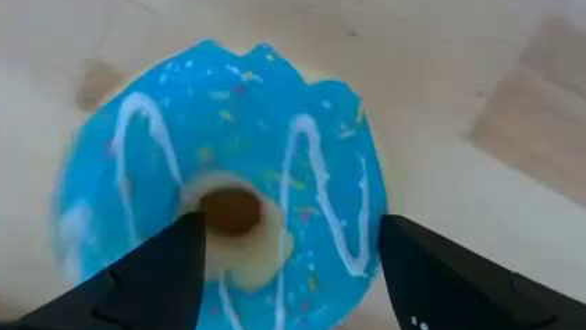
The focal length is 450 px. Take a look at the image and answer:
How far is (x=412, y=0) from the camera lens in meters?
0.118

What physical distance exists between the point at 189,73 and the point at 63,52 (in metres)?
0.048

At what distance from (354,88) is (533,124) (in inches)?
1.96

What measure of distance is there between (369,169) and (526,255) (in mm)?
65

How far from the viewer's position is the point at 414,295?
3.53 inches

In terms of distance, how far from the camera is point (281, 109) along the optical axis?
10.2 centimetres

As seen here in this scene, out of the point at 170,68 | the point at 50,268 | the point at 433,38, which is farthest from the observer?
the point at 50,268

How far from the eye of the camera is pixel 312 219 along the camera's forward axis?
0.110 metres

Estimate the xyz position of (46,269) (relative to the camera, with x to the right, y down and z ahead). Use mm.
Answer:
(-83, 35, 145)

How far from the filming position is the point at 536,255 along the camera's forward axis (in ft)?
0.463

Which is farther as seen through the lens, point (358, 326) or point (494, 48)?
point (358, 326)

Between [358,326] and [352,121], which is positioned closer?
[352,121]

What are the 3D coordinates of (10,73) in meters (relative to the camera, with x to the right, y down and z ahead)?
(-0.082, -0.027, 0.123)

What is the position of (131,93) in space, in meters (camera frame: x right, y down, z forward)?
(-0.037, -0.016, 0.101)

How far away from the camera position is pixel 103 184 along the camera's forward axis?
104 millimetres

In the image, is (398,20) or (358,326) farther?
(358,326)

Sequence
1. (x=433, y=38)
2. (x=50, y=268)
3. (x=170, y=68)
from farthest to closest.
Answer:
(x=50, y=268) → (x=433, y=38) → (x=170, y=68)

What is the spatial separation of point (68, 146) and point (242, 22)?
0.211 feet

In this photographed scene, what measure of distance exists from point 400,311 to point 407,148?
4.9 cm

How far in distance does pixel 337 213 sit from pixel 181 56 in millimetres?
52

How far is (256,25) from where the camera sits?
119 mm

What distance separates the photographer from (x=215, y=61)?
100 mm

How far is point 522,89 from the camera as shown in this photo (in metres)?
0.125
